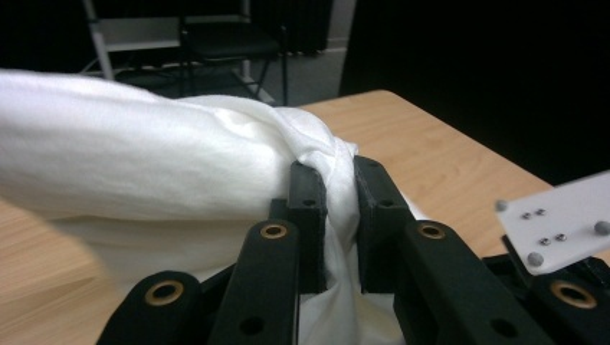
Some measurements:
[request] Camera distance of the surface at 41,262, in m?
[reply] 0.273 metres
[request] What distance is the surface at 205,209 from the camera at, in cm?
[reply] 10.2 centimetres
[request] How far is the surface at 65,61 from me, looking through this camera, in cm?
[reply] 166.5 centimetres
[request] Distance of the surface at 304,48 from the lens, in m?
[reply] 2.415 metres
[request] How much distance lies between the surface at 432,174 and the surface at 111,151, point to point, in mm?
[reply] 419 millimetres
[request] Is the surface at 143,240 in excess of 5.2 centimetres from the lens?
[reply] yes
